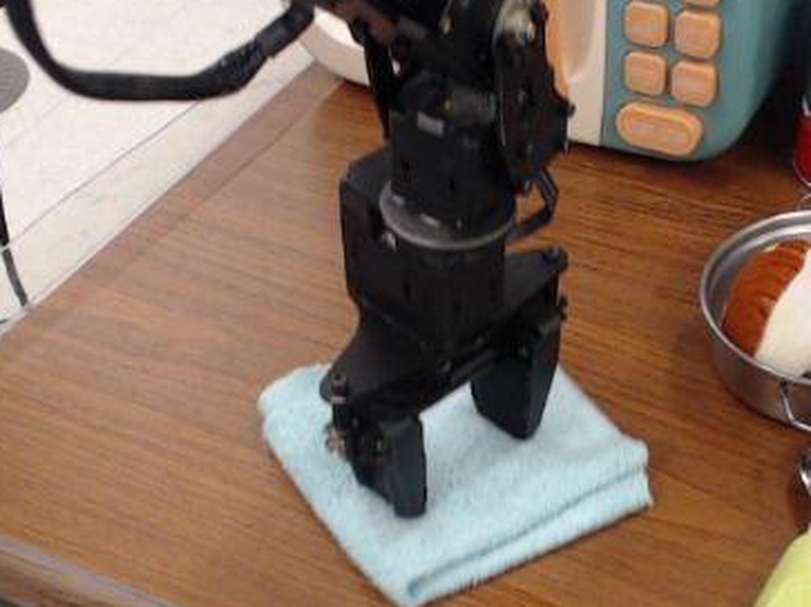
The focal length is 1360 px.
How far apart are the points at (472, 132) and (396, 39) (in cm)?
4.1
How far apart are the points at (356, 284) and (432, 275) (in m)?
0.042
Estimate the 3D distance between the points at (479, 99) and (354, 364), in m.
0.090
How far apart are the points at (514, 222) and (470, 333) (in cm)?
4.3
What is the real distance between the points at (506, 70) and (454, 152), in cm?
3.3
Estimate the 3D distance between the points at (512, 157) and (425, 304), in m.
0.060
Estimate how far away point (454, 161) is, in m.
0.370
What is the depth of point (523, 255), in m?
0.452
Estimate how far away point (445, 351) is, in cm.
41.5
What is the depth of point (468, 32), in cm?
32.4
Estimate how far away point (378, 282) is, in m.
0.417
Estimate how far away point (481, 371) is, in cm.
44.9
